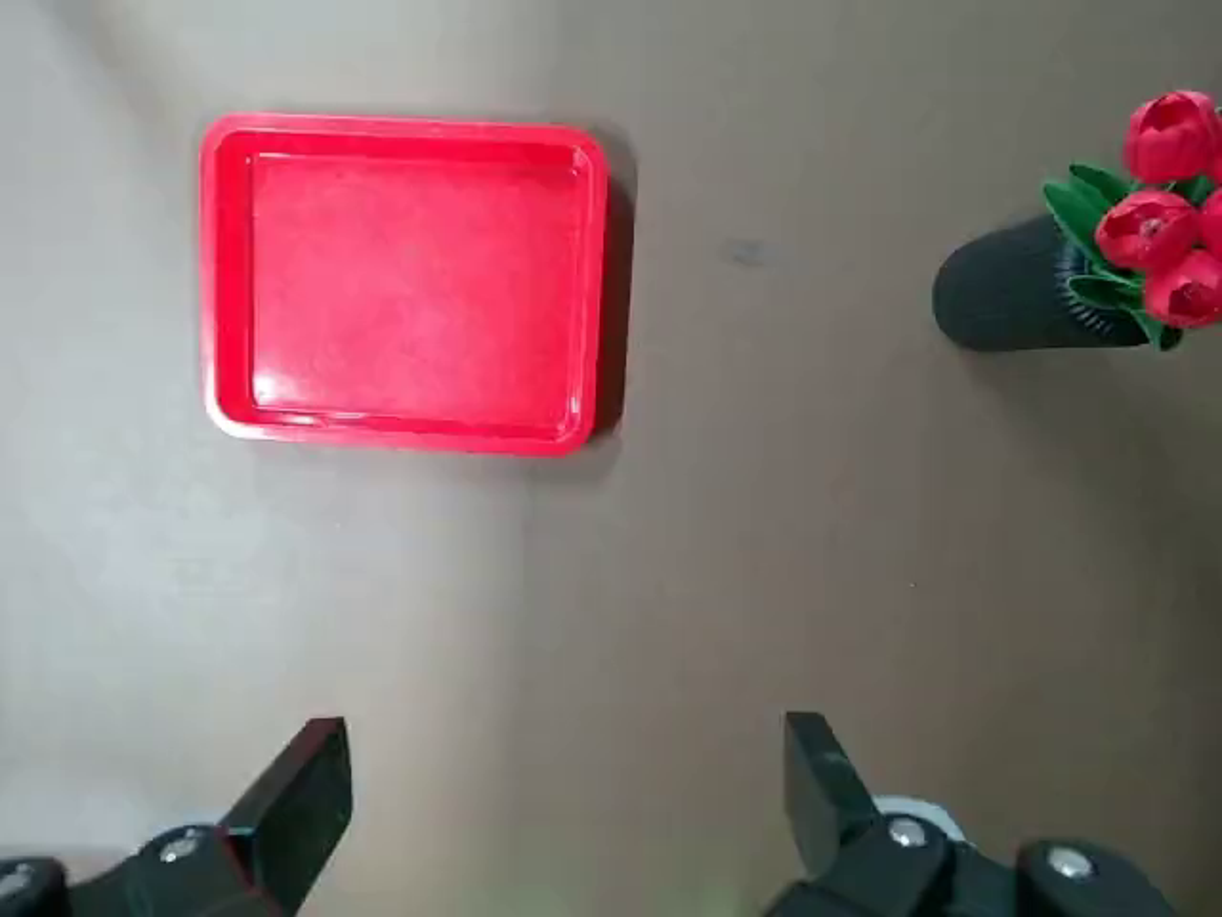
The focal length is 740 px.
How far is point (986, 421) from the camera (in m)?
0.63
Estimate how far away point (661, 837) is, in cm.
68.9
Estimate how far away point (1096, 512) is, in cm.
63.9
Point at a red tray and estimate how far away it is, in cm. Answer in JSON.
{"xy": [407, 283], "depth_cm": 63.1}
